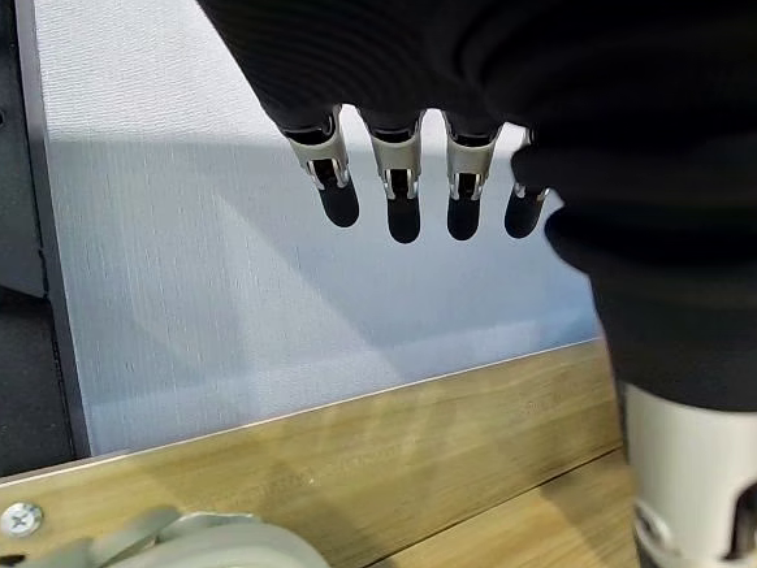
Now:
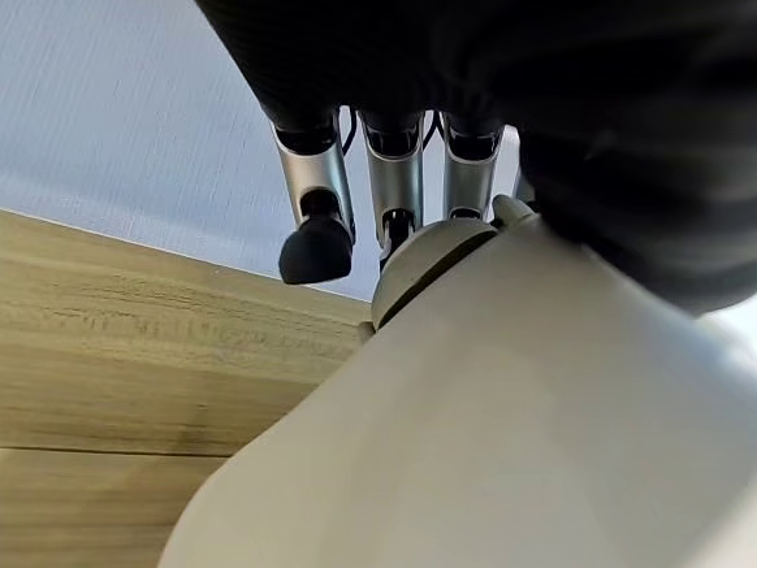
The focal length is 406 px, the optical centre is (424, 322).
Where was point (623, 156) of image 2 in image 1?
on the gripper
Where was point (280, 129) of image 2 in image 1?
on the gripper
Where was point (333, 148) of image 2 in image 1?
on the gripper
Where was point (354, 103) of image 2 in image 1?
on the gripper
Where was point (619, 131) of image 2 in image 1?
on the gripper
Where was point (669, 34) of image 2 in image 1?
on the gripper
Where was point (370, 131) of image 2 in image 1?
on the gripper
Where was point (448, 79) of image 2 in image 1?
on the gripper
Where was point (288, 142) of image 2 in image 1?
on the gripper
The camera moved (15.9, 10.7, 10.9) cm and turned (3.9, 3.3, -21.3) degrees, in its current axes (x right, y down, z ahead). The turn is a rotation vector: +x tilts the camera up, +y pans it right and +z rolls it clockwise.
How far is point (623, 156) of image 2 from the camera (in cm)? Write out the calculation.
Same point in image 1: it moves with the camera, so can't triangulate
Estimated depth ≈ 5.6 cm
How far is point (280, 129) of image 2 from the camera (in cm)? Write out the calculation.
Same point in image 1: it moves with the camera, so can't triangulate
Estimated depth ≈ 10.8 cm
